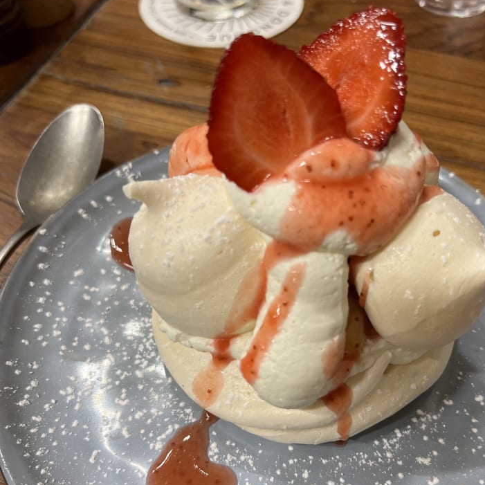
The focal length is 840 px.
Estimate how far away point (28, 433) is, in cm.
28.4
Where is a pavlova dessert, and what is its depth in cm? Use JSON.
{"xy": [308, 241], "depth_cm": 23.9}
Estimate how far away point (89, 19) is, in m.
0.478
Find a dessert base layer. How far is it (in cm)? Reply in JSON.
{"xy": [312, 418], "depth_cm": 27.4}
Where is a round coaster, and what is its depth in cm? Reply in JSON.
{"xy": [223, 32], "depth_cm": 46.6}
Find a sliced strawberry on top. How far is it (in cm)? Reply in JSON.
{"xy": [268, 110], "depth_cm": 23.8}
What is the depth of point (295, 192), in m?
0.235
